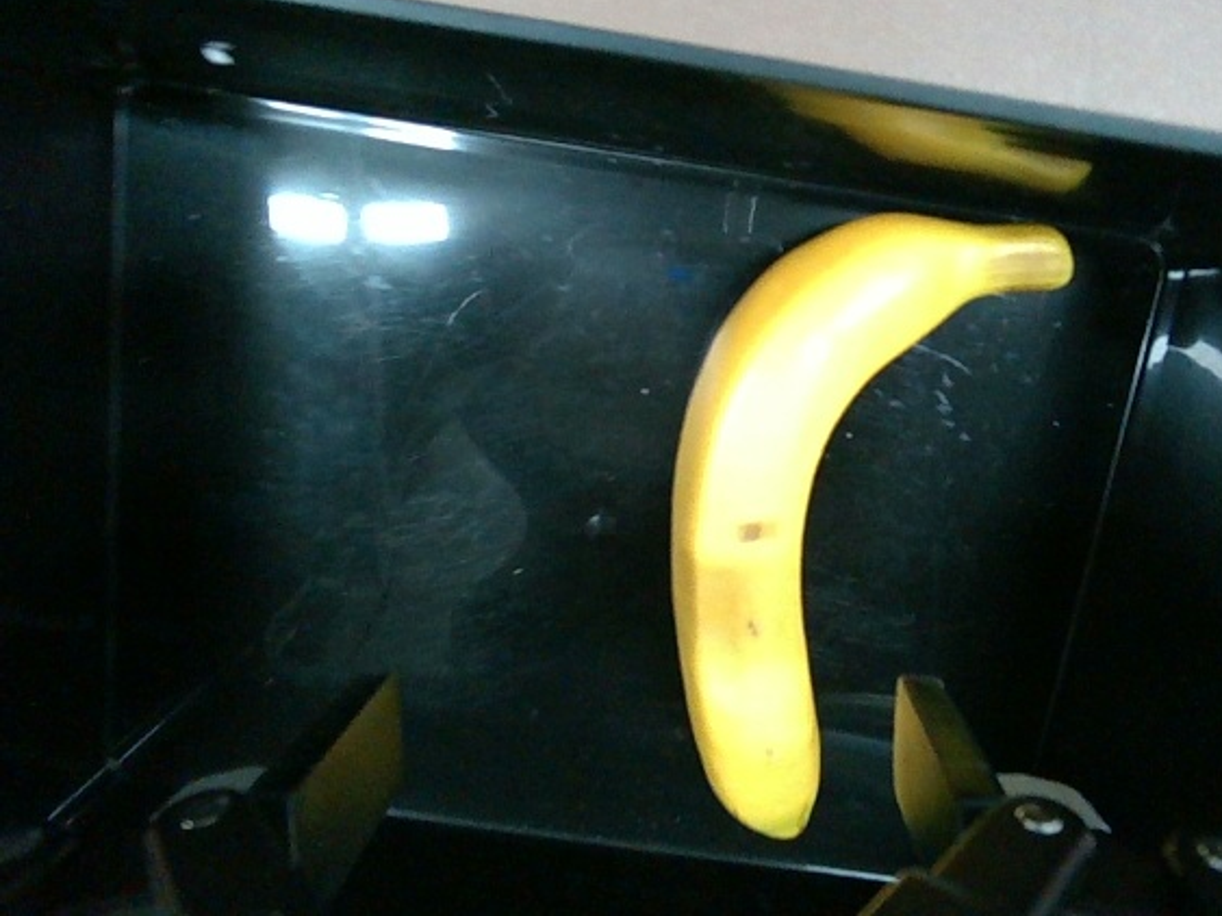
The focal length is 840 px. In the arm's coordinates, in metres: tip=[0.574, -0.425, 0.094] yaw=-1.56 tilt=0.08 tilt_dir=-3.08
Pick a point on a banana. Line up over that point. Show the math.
Banana: at (860, 291)
Where the gripper would land: (666, 558)
Error right in the image ≈ 0.051 m
Error up in the image ≈ 0.080 m
Image right, in the arm's axes = (cos(yaw), sin(yaw)) = (cos(-1.56), sin(-1.56)) = (0.011, -1.000)
Image up, in the arm's axes = (-sin(yaw), cos(yaw)) = (1.000, 0.011)
Move = error right * image right + error up * image up = 0.051 * (0.011, -1.000) + 0.080 * (1.000, 0.011) = (0.081, -0.050) m
Target = tip + move = (0.574, -0.425) + (0.081, -0.050) = (0.655, -0.475) m
Distance to move = sqrt(0.081^2 + (-0.050)^2) = 0.095 m
Lined up already (within 0.02 m)? 0.095 >= 0.02, so no
